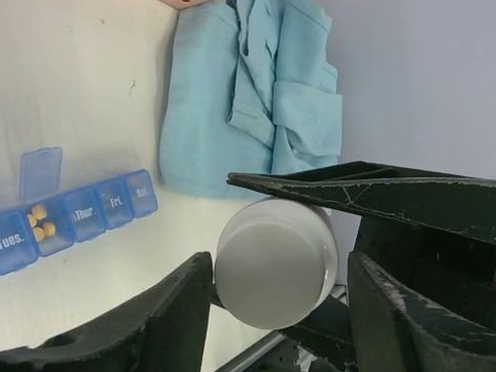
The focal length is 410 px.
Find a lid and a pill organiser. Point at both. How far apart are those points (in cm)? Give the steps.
Lid: pixel (39, 165), depth ~ 26.2 cm
Pill organiser: pixel (2, 242), depth ~ 25.4 cm
Gap across the image ~ 5.4 cm
Depth gap = 26.2 - 25.4 = 0.8 cm
Distance = sqrt(gap across the image**2 + depth gap**2) = sqrt(5.4**2 + 0.8**2) = 5.5 cm
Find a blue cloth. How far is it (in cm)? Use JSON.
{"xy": [255, 105], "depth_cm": 51.8}
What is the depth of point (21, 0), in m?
0.295
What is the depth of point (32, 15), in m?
0.301
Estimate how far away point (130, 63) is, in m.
0.375
